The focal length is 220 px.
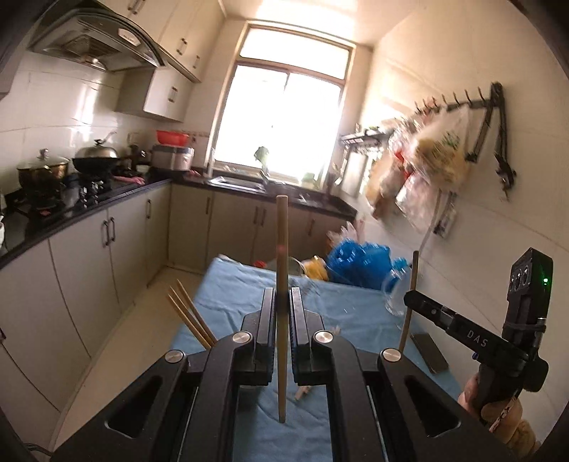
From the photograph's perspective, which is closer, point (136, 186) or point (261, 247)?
point (136, 186)

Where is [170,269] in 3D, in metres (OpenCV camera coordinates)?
(-0.940, 0.272, 1.655)

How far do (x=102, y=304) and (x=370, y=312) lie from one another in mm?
1206

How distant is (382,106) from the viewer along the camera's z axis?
4.374 feet

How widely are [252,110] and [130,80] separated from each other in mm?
1199

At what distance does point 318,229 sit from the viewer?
63.63 inches

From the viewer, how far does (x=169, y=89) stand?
4.088 ft

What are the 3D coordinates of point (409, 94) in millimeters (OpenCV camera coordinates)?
(788, -891, 971)

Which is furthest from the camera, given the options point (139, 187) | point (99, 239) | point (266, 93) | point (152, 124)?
point (266, 93)

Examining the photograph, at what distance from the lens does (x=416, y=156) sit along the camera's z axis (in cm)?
64.4

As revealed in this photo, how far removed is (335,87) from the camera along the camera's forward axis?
1.773m

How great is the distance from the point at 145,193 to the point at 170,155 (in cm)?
39.6

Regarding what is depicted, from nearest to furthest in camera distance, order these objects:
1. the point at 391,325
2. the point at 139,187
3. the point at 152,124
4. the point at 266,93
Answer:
the point at 391,325
the point at 139,187
the point at 152,124
the point at 266,93

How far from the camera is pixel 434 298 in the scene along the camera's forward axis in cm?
66.4

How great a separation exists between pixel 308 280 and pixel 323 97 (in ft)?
6.253

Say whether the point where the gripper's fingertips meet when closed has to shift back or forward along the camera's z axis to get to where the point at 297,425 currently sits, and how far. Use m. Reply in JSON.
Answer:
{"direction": "forward", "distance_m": 0.123}

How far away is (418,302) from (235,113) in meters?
2.186

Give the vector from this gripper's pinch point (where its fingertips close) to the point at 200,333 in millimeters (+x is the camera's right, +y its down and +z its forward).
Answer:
(-96, 78, 96)

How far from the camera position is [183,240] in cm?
162.2

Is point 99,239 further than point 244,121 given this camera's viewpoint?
No

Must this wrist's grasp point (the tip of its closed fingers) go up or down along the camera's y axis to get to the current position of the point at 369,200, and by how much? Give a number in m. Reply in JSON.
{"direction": "up", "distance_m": 0.251}

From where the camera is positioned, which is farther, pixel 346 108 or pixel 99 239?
pixel 346 108

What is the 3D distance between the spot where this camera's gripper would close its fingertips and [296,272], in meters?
0.897

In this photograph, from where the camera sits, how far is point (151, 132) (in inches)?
63.24

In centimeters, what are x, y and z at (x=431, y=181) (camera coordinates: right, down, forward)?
(55.1, -20.7, 65.3)

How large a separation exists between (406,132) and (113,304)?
1.721m

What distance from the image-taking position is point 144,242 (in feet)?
4.000
